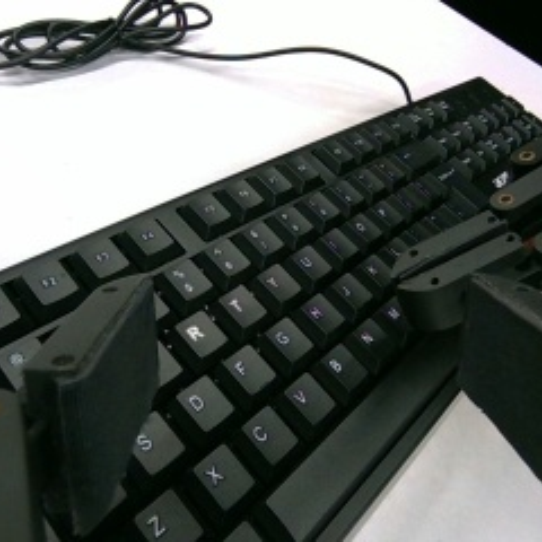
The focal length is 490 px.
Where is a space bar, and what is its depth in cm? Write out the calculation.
Pixel: (301, 504)
Endpoints: (345, 420), (383, 456)
Size in the image = √((383 - 345)² + (456 - 420)²) = 52 px
True size ≈ 1.6 cm
Depth = focal length × true size / size in the image = 490 × 1.6 / 52 = 15.1 cm
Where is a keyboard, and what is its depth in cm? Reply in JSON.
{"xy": [306, 394], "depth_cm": 15.9}
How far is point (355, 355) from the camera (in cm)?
17.9
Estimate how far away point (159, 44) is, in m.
0.295
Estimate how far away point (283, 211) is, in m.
0.208
